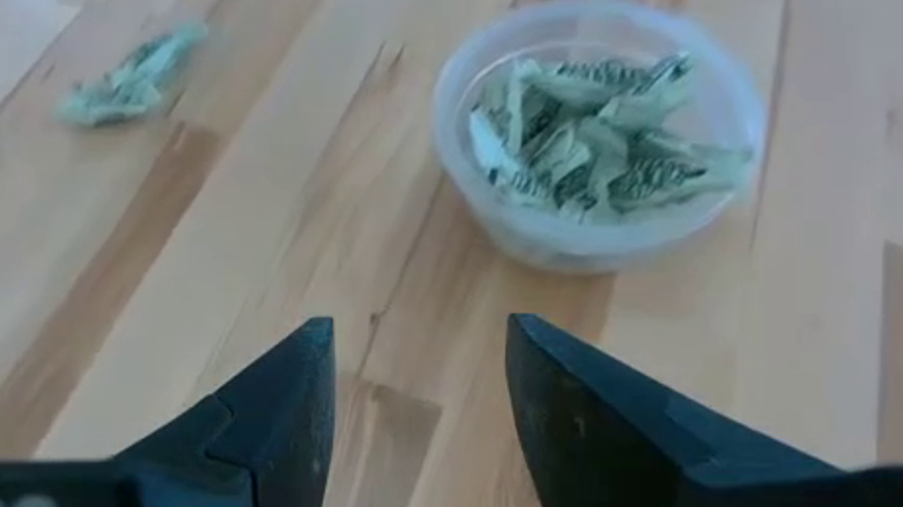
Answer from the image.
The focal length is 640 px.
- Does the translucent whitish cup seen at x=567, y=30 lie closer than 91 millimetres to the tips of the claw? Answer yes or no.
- no
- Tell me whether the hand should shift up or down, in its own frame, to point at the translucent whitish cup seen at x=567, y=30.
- up
